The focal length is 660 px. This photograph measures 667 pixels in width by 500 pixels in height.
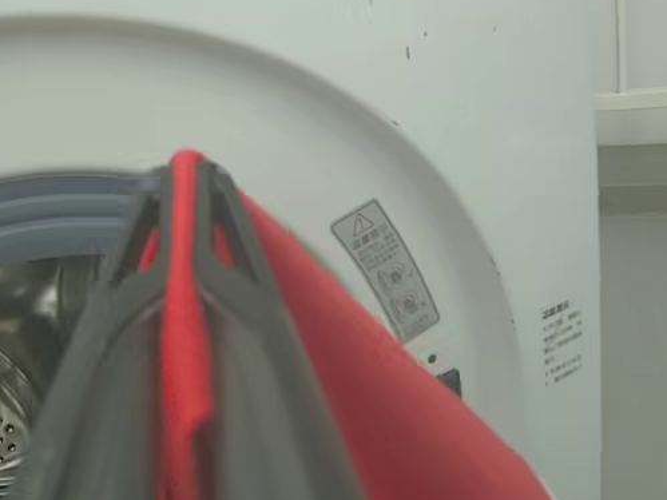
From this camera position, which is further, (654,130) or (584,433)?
(654,130)

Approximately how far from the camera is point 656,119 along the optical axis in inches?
75.89

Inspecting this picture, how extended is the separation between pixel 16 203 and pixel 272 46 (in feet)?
0.377

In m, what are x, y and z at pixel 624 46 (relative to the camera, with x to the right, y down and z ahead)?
(0.765, -0.545, 1.861)

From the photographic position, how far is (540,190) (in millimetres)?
346

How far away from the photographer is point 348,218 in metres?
0.316

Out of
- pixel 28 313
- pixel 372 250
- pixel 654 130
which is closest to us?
pixel 372 250

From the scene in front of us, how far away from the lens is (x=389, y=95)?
0.931 feet

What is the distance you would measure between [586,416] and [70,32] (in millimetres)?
350

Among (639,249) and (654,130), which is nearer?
(639,249)

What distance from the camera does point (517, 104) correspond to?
32.2 centimetres

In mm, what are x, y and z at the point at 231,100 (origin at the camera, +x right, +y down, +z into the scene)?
(-41, -60, 262)

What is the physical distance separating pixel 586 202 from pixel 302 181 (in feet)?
0.514

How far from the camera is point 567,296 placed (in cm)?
38.0

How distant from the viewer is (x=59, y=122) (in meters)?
0.231

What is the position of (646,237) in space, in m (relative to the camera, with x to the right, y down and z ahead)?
(0.637, -0.035, 1.527)

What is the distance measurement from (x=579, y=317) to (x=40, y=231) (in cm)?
28.4

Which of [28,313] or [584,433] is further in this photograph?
[28,313]

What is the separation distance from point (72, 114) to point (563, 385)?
29.9cm

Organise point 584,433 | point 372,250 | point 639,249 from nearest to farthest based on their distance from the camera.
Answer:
point 372,250 < point 584,433 < point 639,249

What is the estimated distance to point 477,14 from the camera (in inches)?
11.60

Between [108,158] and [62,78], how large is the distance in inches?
1.45

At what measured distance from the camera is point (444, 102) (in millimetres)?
300
